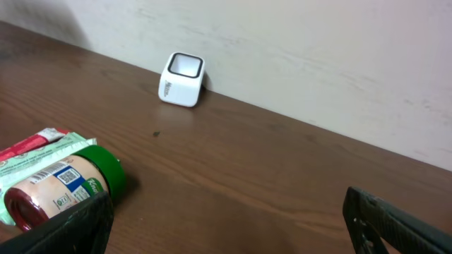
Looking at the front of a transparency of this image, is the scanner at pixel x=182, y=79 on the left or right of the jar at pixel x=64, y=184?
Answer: right
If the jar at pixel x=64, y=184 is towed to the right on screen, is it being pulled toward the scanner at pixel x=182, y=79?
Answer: yes
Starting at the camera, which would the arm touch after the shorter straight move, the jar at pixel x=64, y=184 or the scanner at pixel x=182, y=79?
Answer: the jar
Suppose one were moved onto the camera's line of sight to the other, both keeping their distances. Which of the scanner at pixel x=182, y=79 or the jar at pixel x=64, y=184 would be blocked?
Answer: the scanner
